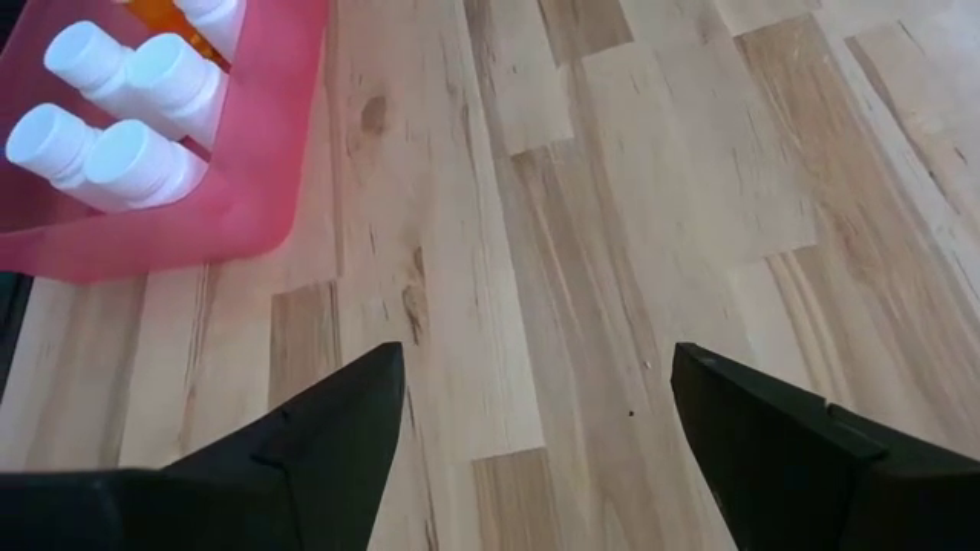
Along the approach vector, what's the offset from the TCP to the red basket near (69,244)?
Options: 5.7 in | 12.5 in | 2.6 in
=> 5.7 in
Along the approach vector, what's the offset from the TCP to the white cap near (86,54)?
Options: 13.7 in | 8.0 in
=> 8.0 in
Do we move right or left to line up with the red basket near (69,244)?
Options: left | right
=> left
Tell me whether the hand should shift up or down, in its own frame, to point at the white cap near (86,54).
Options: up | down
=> up
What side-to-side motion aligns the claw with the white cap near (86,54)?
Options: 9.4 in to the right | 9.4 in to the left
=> 9.4 in to the left
